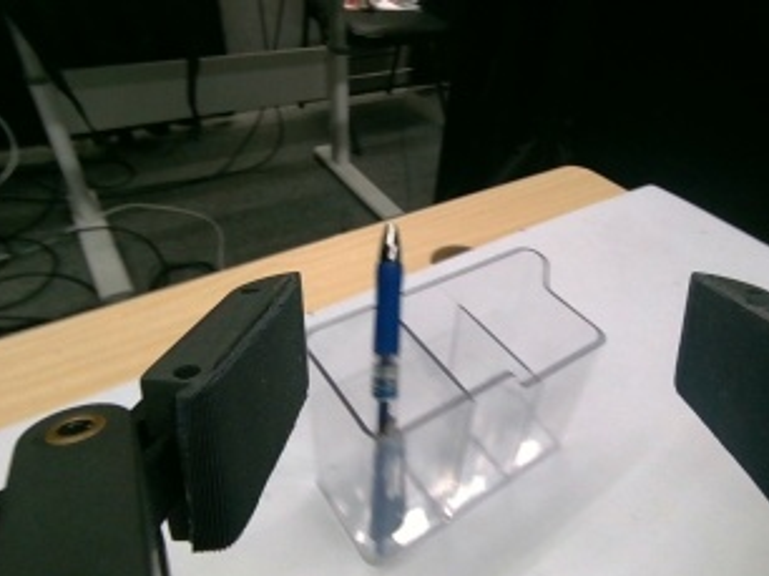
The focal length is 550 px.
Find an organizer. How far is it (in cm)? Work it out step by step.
Position in the image: (498, 345)
Edge pixels: (317, 464), (573, 310)
Size in the image = √((573 - 317)² + (464 - 310)²) = 299 px
Actual size ≈ 14.4 cm
Depth = focal length × actual size / size in the image = 550 × 14.4 / 299 = 26.5 cm
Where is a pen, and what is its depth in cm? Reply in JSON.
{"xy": [388, 459], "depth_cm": 19.7}
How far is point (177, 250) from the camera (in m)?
1.43
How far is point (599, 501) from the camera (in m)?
0.29
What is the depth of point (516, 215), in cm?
54.1
